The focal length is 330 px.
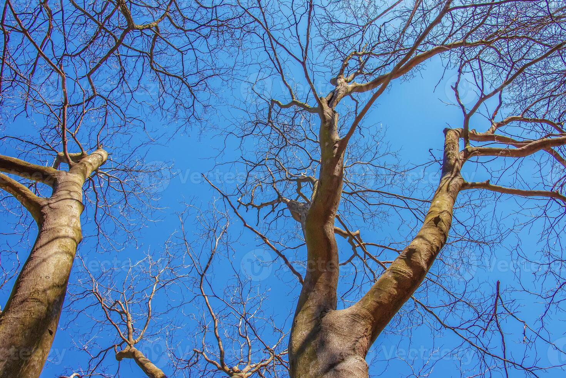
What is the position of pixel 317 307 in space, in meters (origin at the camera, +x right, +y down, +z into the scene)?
(0.22, 0.77, 2.15)

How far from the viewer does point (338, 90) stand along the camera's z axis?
12.3 feet

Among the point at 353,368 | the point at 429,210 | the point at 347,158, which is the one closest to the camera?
the point at 353,368

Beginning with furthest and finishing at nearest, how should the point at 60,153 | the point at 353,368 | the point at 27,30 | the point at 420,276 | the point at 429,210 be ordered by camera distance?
the point at 60,153
the point at 27,30
the point at 429,210
the point at 420,276
the point at 353,368

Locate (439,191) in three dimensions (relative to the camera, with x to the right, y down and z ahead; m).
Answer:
(1.20, 0.02, 2.52)

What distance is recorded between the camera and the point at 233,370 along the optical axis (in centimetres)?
390

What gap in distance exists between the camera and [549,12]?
209 cm

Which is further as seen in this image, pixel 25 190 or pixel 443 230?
pixel 25 190

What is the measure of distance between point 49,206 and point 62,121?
3.05ft

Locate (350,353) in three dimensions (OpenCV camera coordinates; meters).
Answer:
(0.36, 0.88, 1.76)

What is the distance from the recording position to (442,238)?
2.18 meters

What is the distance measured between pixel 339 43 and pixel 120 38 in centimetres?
229

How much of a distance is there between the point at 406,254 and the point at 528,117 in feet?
7.79

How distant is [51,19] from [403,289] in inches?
138

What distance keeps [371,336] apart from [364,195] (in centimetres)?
281

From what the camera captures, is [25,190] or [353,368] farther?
[25,190]

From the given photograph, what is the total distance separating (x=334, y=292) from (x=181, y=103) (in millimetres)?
2880

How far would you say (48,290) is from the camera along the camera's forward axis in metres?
2.19

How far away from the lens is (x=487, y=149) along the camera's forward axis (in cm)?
282

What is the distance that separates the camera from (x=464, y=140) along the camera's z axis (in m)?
2.80

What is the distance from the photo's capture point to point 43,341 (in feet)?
6.81

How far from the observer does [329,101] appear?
3576 mm
